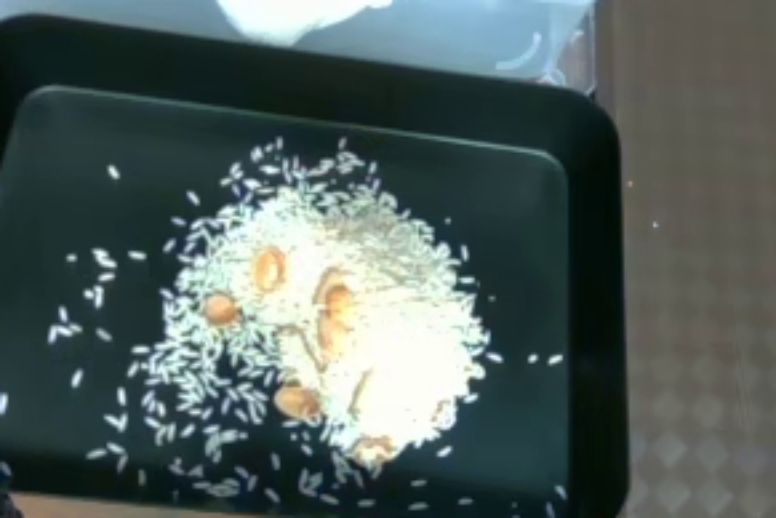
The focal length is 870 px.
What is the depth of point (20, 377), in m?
0.33
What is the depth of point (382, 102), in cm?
38.5
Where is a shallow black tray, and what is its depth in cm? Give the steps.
Pixel: (81, 94)
Endpoints: (232, 510), (280, 51)
Span in pixels = √((280 - 232)² + (510 - 51)²) = 462 px
Actual span ≈ 18.7 cm
Depth = focal length × actual span / span in pixels = 870 × 18.7 / 462 = 35.2 cm
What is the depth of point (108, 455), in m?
0.33
